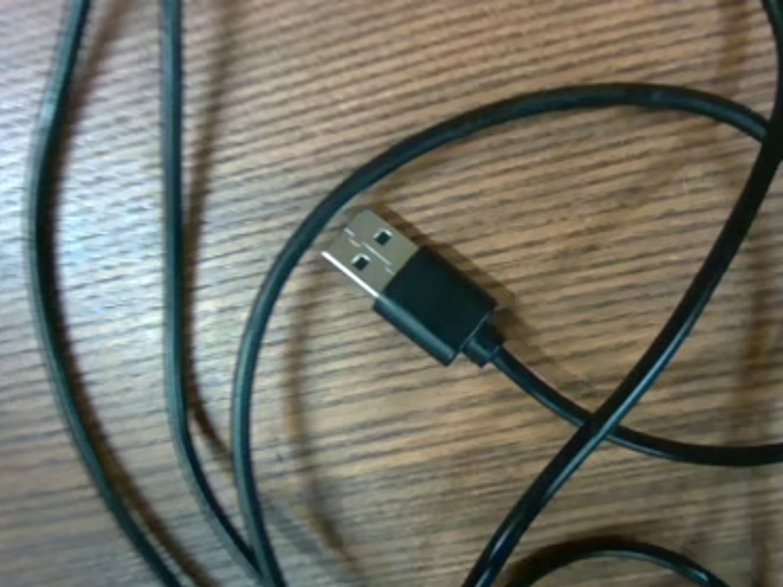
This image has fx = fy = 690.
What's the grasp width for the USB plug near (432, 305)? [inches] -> approx. 0.6 in
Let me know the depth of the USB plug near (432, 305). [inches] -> approx. 4.8 in
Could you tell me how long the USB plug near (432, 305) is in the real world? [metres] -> approx. 0.036 m
